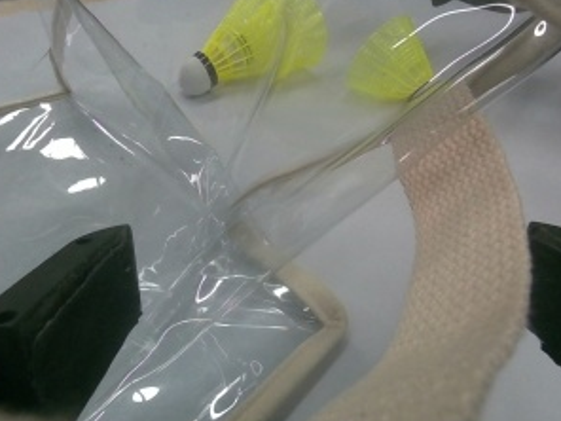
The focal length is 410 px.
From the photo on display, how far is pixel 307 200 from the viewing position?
22.6cm

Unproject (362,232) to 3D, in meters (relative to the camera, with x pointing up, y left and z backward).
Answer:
(-0.011, -0.043, -0.212)

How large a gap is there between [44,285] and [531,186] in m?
0.28

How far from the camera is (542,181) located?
0.27m

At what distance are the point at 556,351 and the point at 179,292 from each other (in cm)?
13.2

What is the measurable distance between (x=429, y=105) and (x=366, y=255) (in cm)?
10.7

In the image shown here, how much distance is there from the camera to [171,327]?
0.16 metres

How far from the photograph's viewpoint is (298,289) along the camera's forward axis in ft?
0.57

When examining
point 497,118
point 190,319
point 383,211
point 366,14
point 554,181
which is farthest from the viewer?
point 366,14

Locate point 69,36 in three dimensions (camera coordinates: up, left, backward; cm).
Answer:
(14.4, 17.5, -34.0)

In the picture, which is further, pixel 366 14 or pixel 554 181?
pixel 366 14

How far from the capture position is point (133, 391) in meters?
0.14

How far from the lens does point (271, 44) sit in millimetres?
301

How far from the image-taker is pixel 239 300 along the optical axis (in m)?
0.17

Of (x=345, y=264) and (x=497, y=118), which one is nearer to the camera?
(x=345, y=264)

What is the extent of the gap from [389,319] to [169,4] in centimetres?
39.1

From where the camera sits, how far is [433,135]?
9.8 centimetres

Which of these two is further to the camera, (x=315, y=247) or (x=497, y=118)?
(x=497, y=118)

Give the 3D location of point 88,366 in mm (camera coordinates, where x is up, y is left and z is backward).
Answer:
(-27, 33, -69)

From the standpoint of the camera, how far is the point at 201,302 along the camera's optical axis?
166mm

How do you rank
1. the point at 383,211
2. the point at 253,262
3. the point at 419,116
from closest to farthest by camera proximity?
the point at 419,116 → the point at 253,262 → the point at 383,211

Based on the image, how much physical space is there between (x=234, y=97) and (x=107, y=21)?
17.2cm
